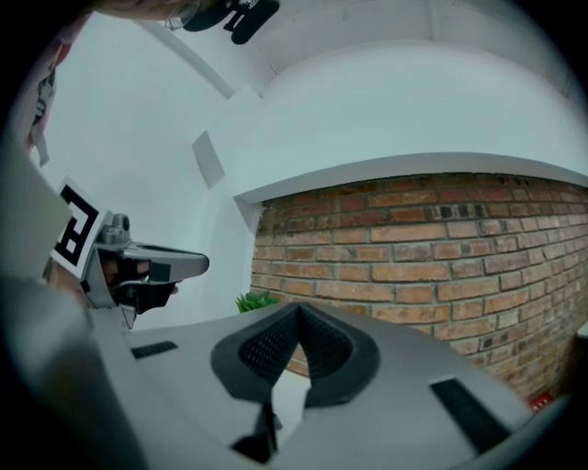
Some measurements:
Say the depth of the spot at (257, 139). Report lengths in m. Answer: 0.590
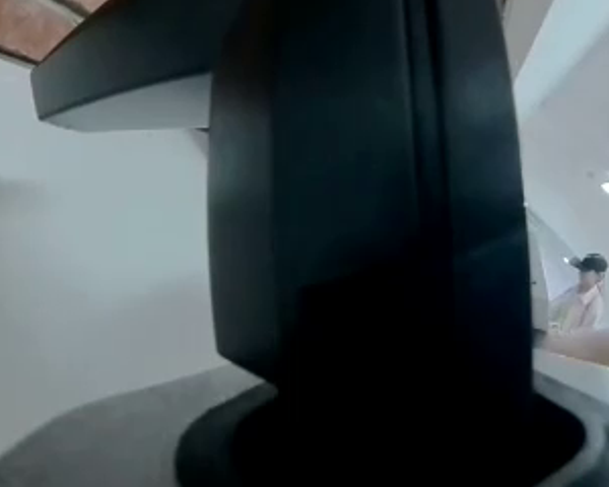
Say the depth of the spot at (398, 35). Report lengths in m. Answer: 0.056
